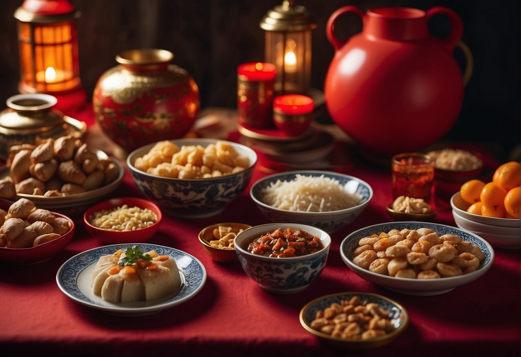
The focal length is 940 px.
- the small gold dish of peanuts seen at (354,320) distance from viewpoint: 113 centimetres
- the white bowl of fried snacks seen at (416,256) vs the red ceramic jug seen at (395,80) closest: the white bowl of fried snacks
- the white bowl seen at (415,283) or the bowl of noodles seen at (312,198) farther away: the bowl of noodles
